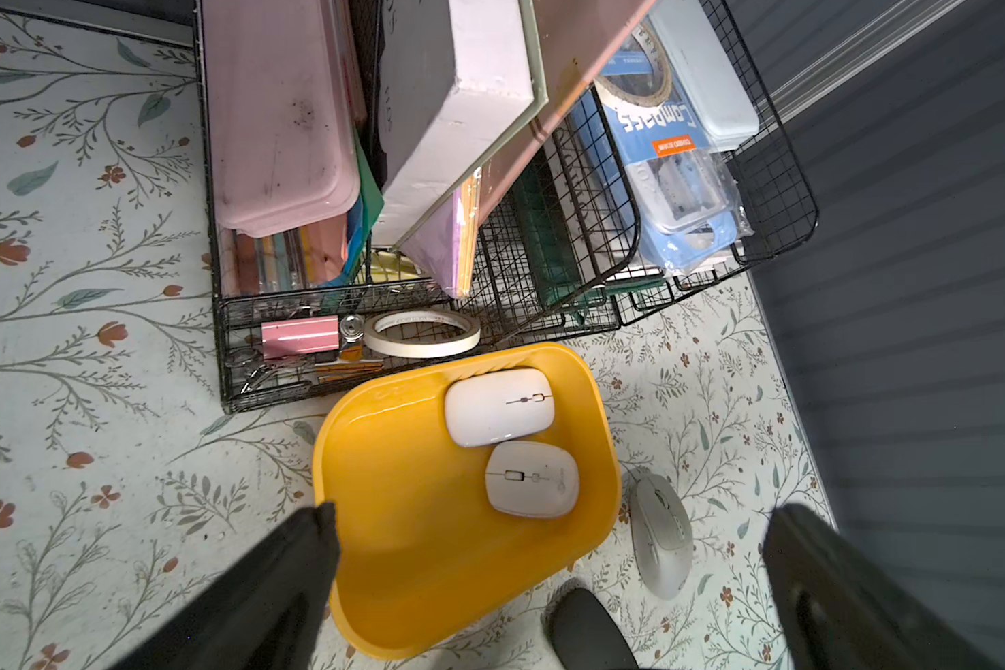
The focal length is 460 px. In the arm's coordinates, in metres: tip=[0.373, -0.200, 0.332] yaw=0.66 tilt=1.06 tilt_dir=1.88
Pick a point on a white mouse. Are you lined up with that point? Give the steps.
White mouse: pixel (534, 483)
Where the gripper would land, going straight down: (319, 528)
Offset right in the image ≈ 0.160 m
Offset up in the image ≈ 0.032 m
Image right, in the arm's axes = (cos(yaw), sin(yaw)) = (cos(0.66), sin(0.66)) = (0.790, 0.613)
Image up, in the arm's axes = (-sin(yaw), cos(yaw)) = (-0.613, 0.790)
Move = offset right · image right + offset up · image up = 0.160 · (0.790, 0.613) + 0.032 · (-0.613, 0.790) = (0.107, 0.123) m
New position = tip + move = (0.373, -0.200) + (0.107, 0.123) = (0.480, -0.077) m
Distance to move = √(0.107² + 0.123²) = 0.163 m
Lined up (within 0.02 m)? 0.163 ≥ 0.02, so no
